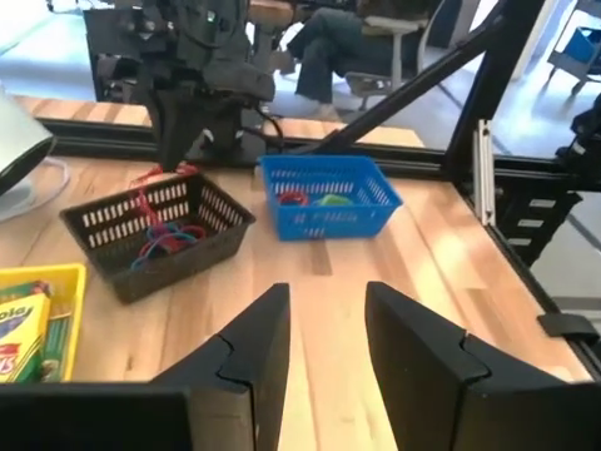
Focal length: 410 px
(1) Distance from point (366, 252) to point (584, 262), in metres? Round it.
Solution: I'd say 2.0 metres.
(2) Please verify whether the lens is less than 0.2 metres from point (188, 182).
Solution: Nope.
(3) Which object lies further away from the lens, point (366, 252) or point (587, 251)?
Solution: That's point (587, 251).
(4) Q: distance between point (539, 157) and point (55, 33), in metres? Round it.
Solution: Around 4.1 metres.
